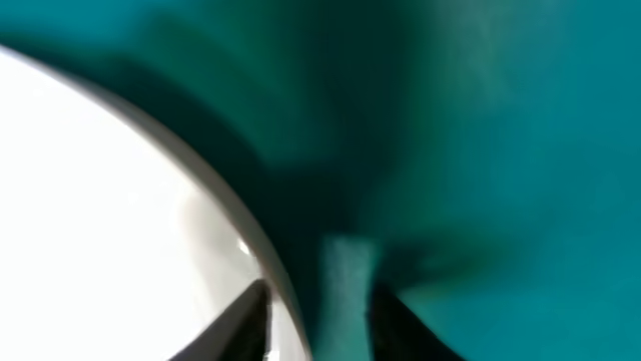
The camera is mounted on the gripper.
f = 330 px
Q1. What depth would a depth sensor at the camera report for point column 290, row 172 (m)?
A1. ~0.092m

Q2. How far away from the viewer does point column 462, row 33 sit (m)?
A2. ~0.073m

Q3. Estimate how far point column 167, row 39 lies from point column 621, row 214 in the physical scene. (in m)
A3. ~0.125m

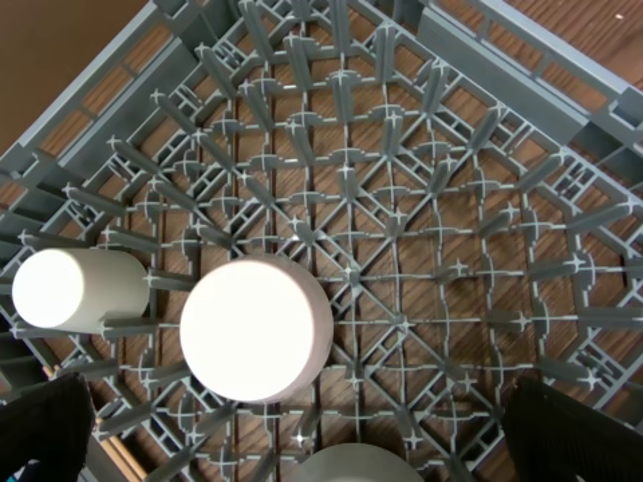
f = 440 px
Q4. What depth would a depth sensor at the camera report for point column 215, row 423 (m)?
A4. ~0.340m

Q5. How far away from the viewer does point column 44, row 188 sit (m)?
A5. ~0.386m

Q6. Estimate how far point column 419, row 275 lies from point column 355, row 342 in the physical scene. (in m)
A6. ~0.079m

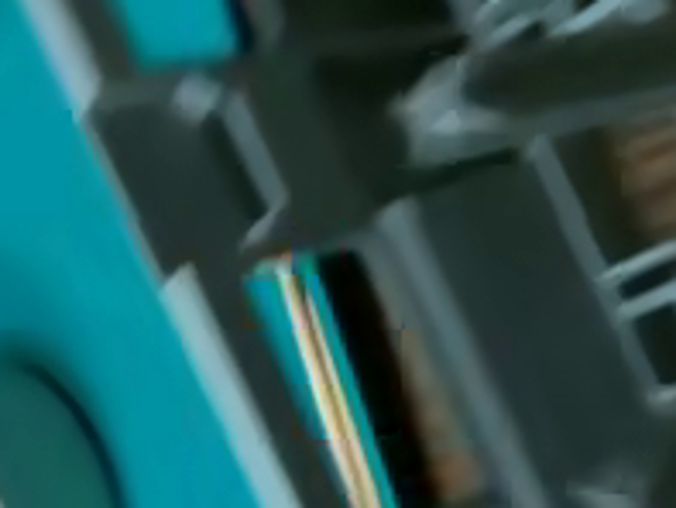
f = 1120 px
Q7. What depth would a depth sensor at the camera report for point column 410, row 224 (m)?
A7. ~0.189m

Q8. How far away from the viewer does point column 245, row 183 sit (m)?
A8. ~0.172m

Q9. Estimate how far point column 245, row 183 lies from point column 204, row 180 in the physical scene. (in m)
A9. ~0.007m

